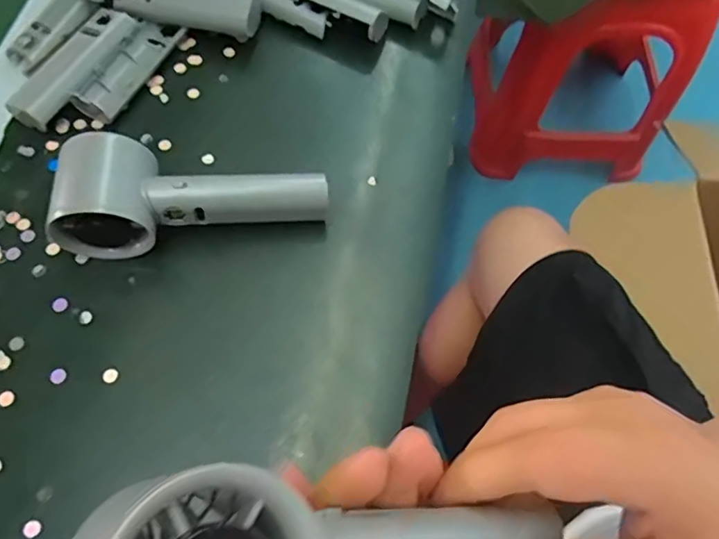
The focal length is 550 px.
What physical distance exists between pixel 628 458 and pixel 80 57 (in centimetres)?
40.4

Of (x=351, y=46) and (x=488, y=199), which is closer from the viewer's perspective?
(x=351, y=46)

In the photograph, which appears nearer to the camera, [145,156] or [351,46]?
[145,156]

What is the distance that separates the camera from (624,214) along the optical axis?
808mm

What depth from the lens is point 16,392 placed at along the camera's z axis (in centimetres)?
31.2

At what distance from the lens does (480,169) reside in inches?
53.61

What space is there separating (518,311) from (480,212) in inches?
35.12

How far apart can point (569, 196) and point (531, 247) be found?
72.9 cm

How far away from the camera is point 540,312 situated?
0.559 m

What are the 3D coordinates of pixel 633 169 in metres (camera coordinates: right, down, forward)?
(0.631, -0.229, 1.276)

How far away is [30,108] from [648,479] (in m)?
0.397

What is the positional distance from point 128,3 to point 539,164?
1040mm

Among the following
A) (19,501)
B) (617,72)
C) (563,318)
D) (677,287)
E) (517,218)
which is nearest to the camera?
(19,501)

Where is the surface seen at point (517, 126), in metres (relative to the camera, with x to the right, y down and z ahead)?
(0.347, -0.316, 1.220)

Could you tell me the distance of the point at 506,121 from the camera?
1.227 m

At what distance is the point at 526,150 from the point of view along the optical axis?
1.250 meters

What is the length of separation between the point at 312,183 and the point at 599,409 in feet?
0.656

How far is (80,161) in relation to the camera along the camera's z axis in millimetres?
311

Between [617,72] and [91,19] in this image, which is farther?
[617,72]

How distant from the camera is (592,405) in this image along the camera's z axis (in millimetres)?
207

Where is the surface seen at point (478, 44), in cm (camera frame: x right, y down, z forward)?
(27.5, -51.8, 127.4)

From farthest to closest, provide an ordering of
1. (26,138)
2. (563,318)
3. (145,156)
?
(563,318), (26,138), (145,156)

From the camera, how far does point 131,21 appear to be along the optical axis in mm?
402
